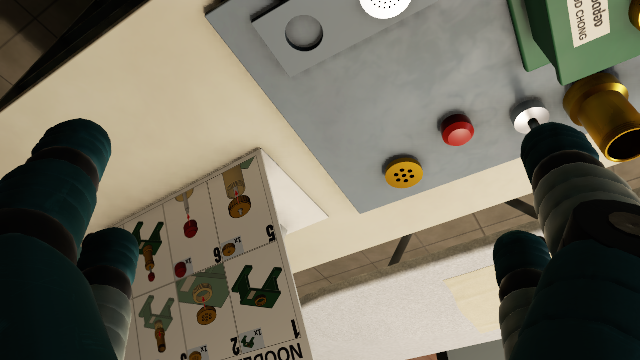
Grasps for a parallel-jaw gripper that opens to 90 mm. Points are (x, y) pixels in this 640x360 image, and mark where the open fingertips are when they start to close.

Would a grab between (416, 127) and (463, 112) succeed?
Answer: No

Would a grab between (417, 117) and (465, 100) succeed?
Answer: No

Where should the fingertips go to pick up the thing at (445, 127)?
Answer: [[432, 134], [478, 117]]

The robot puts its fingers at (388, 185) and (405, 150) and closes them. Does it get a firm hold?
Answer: Yes

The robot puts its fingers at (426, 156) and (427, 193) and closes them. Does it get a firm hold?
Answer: No

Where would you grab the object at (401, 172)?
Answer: [[377, 174], [428, 164]]

